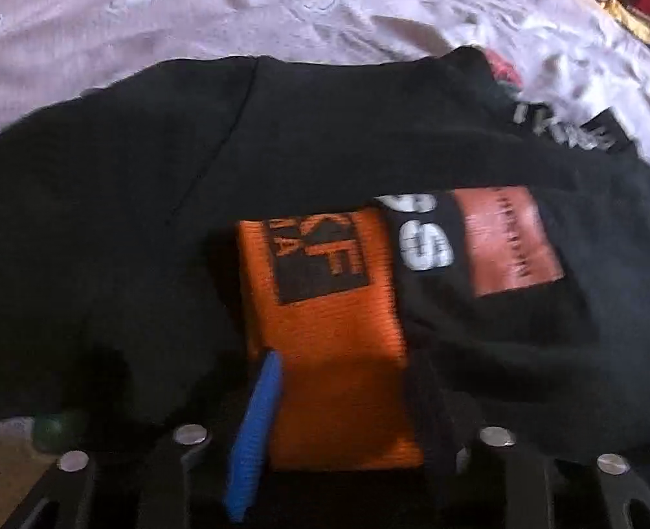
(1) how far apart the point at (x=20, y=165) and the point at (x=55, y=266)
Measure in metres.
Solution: 0.065 m
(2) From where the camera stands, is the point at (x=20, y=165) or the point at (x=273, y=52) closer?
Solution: the point at (x=20, y=165)
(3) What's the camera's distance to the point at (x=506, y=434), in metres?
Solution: 0.074 m
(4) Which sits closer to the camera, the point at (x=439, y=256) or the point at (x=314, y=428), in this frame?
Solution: the point at (x=314, y=428)
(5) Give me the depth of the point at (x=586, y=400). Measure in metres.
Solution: 0.117 m
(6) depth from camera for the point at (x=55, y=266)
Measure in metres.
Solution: 0.106 m
